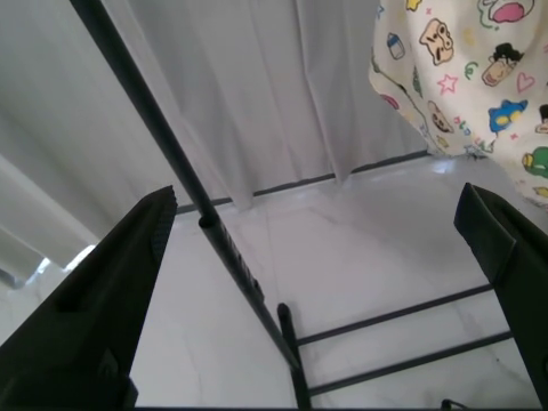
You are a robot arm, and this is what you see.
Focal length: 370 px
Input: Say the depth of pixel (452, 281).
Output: Approximately 1096 mm
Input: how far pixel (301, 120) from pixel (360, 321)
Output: Approximately 676 mm
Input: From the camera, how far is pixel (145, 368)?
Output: Approximately 1133 mm
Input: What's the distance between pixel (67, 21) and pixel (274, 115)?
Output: Approximately 616 mm
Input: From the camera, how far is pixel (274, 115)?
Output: Approximately 1232 mm
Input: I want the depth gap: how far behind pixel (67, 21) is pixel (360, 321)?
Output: Approximately 157 mm
